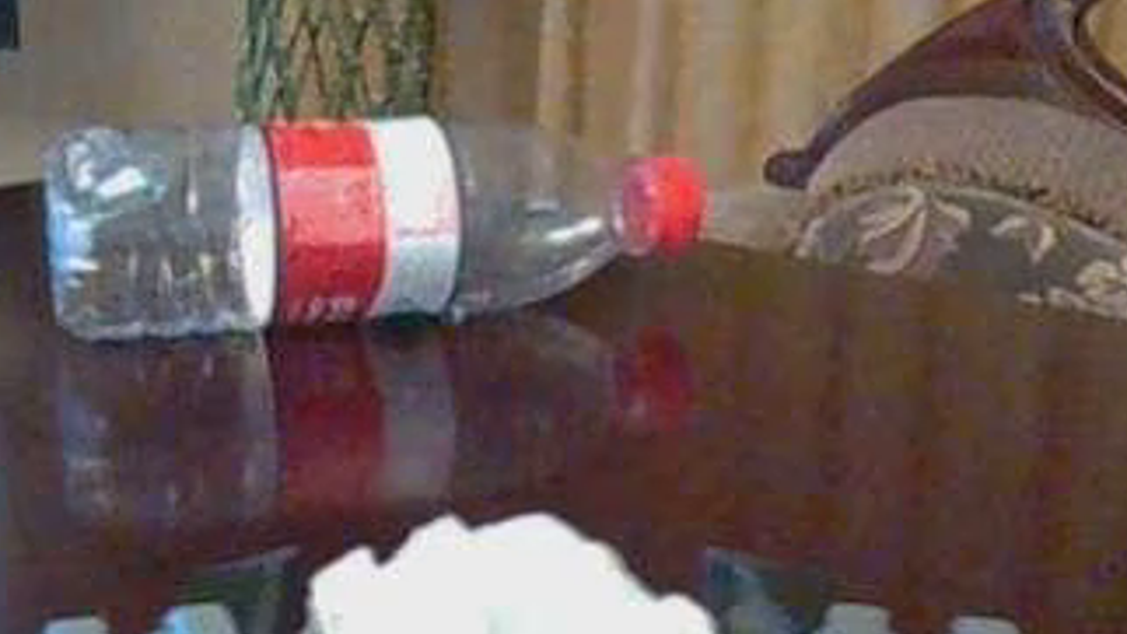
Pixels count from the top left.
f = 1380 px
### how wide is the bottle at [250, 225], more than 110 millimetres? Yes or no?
no

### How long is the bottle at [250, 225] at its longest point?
209 millimetres

